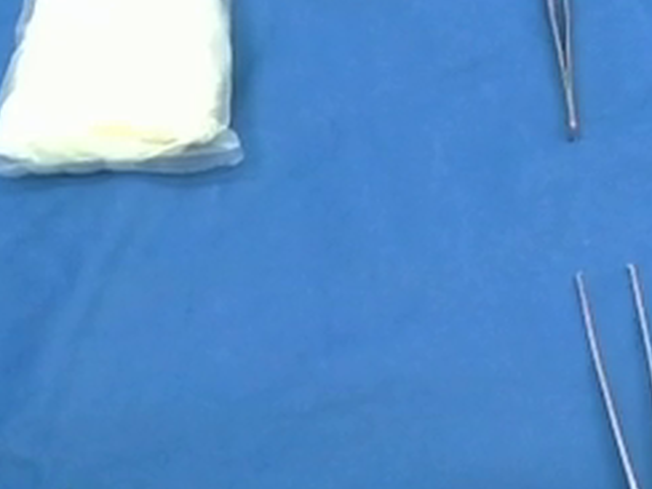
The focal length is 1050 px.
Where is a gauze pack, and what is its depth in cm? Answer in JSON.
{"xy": [121, 62], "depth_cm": 35.7}
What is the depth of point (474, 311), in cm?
33.4
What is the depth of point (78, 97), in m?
0.354
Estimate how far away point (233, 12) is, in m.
0.394
